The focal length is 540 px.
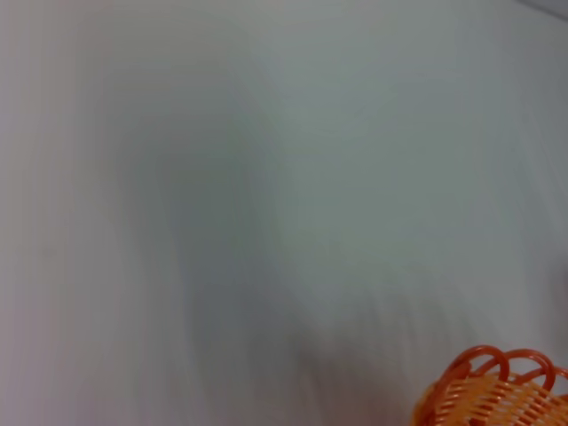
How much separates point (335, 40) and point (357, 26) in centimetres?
3.0

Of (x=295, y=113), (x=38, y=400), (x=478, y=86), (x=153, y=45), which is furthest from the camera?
(x=478, y=86)

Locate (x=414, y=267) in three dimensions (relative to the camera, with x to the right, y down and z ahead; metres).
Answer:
(0.079, 0.030, 0.312)

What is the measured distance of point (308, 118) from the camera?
303 mm

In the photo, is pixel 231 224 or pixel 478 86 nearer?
pixel 231 224

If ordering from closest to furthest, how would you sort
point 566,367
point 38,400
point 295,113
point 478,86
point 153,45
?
point 38,400 → point 153,45 → point 295,113 → point 566,367 → point 478,86

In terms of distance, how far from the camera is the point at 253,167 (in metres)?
0.266

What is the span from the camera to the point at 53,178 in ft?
0.674

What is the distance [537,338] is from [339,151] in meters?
0.188

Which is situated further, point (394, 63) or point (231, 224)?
point (394, 63)

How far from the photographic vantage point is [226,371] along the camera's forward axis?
21.9 cm

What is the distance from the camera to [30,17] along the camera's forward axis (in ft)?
0.736

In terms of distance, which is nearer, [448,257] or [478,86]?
[448,257]

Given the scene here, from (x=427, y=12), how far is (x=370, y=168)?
0.179 m

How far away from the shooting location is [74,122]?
21.9 cm

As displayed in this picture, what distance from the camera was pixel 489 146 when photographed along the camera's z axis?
413mm

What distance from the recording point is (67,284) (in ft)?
0.639

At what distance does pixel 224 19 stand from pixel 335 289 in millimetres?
155

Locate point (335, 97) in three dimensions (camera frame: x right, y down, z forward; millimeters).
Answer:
(35, -71, 324)

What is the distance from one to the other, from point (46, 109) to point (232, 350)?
0.121 metres

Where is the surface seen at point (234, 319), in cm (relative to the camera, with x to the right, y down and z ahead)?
(-1.8, 4.4, 23.0)

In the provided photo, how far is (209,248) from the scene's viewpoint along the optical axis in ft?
0.770

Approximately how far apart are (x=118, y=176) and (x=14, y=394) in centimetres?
8.9
